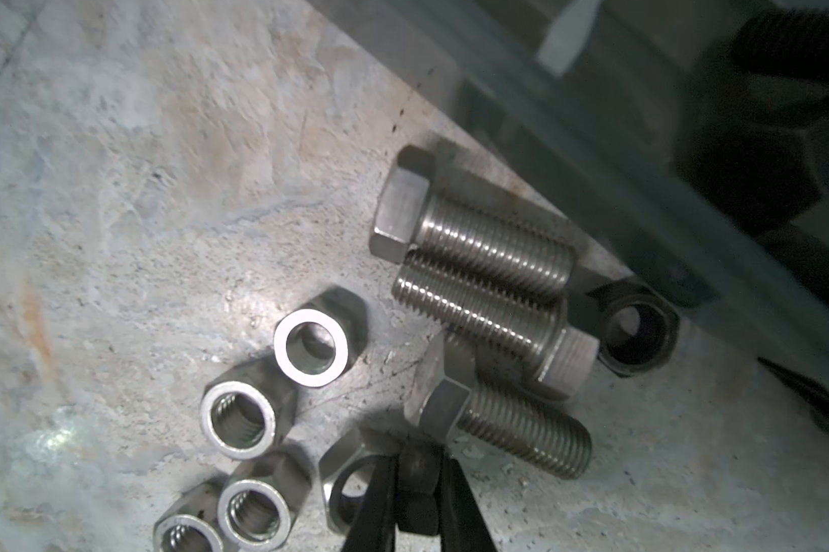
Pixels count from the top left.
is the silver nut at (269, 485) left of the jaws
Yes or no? Yes
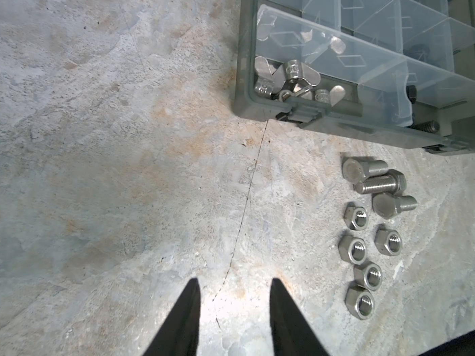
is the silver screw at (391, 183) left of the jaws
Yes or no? No
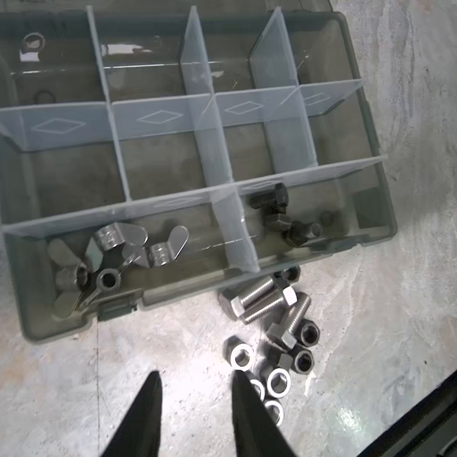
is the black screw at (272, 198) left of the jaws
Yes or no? No
